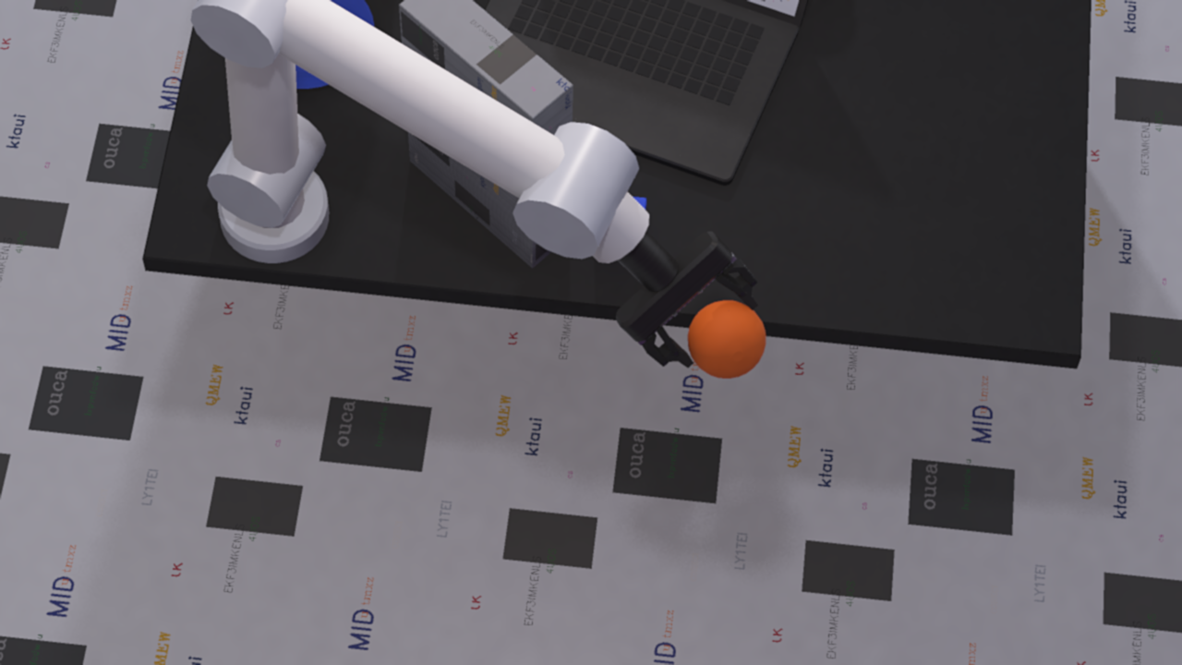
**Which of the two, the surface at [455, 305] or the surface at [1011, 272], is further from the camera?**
the surface at [455, 305]

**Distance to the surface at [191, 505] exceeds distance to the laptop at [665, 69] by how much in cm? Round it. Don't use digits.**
fifty-six centimetres

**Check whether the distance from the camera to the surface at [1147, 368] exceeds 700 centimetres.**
no

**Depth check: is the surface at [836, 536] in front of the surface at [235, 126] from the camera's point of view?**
no

